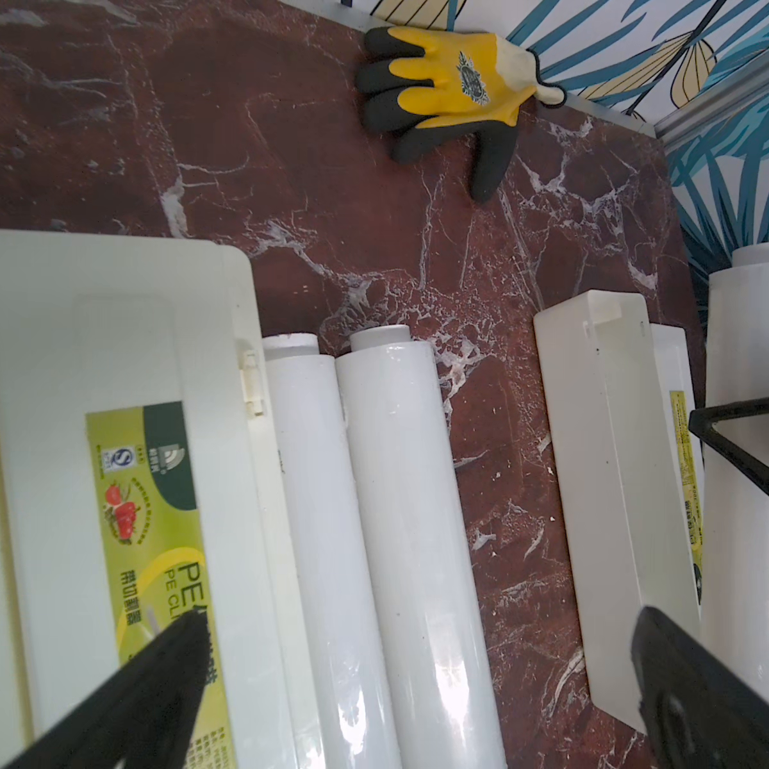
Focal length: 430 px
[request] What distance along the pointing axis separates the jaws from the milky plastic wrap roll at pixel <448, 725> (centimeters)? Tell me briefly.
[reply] 7.6 cm in the pointing direction.
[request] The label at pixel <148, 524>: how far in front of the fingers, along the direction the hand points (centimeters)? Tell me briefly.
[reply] 5.4 cm.
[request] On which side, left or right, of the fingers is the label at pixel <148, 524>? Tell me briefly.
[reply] It's left for the label at pixel <148, 524>.
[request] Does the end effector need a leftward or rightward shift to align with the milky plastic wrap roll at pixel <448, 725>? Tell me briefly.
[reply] right
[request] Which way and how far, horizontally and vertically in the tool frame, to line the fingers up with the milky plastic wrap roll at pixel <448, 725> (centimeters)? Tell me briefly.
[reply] Shift 1.7 cm to the right and 18.9 cm down.
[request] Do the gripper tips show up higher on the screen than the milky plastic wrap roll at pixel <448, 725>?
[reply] Yes.
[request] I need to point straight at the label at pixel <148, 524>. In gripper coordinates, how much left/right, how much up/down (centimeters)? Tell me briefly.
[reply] It's 9.7 cm to the left and 2.4 cm down.
